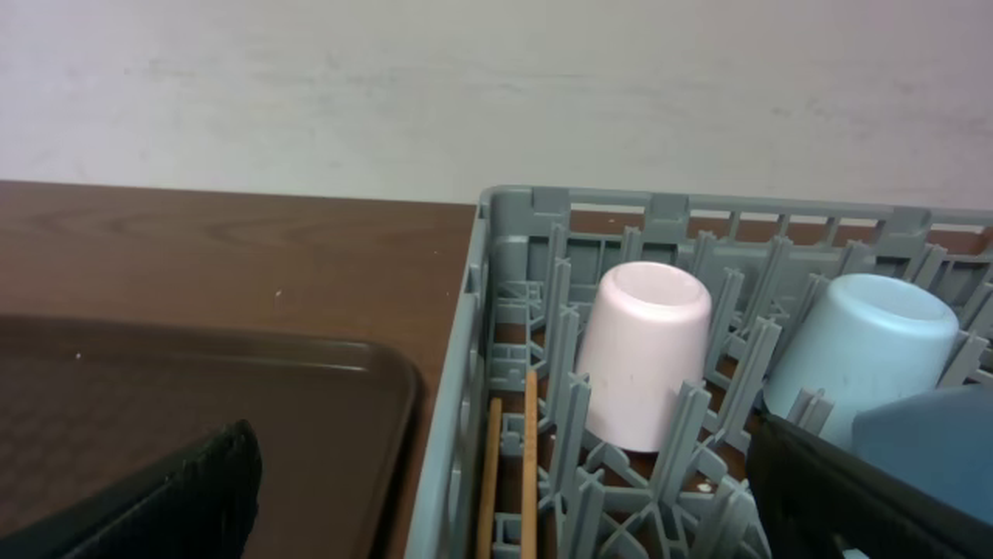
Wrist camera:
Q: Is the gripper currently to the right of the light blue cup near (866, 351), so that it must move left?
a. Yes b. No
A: b. No
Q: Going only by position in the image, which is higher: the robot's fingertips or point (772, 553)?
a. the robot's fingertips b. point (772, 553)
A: a. the robot's fingertips
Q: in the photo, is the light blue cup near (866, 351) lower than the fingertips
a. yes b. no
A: b. no
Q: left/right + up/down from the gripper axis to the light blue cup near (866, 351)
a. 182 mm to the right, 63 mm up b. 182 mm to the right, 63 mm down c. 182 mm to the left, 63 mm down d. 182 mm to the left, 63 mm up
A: b. 182 mm to the right, 63 mm down
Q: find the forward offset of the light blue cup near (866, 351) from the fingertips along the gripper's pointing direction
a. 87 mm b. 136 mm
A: b. 136 mm
